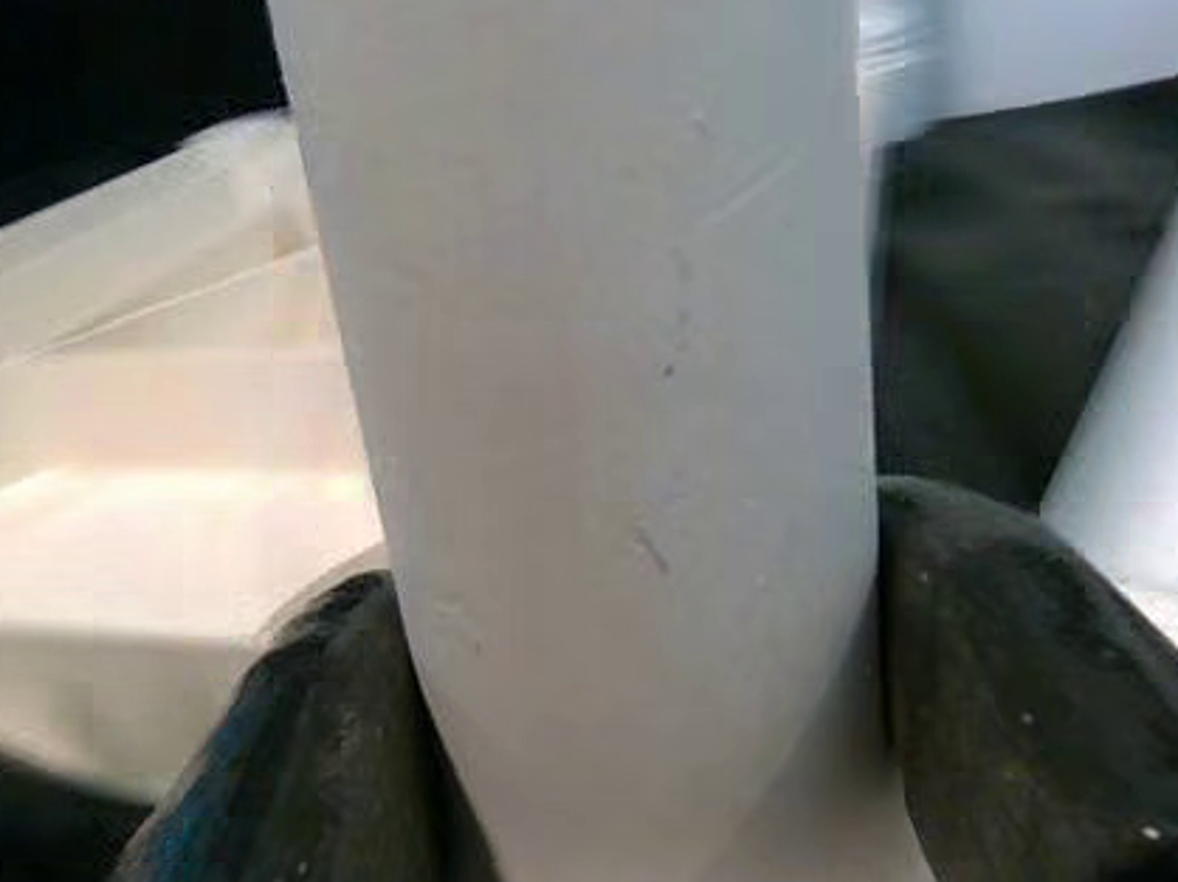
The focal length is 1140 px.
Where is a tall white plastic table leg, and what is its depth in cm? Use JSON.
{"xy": [601, 345], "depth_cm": 6.7}
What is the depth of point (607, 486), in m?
0.070
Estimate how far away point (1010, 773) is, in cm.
6.5
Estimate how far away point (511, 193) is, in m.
0.065
